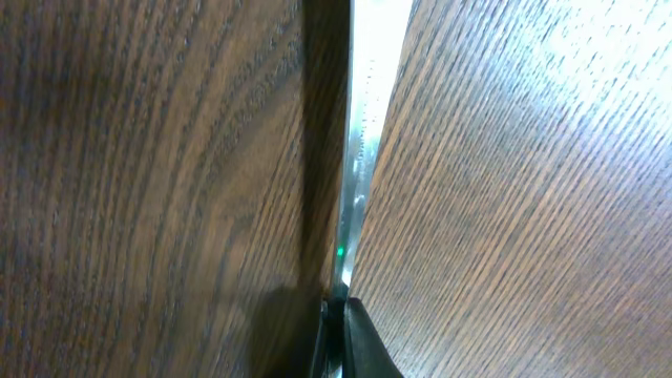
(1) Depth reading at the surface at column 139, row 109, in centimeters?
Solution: around 7.9 centimeters
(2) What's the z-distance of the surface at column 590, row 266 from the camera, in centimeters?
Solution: around 10.4 centimeters
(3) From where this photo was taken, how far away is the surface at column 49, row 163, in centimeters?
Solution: around 8.1 centimeters
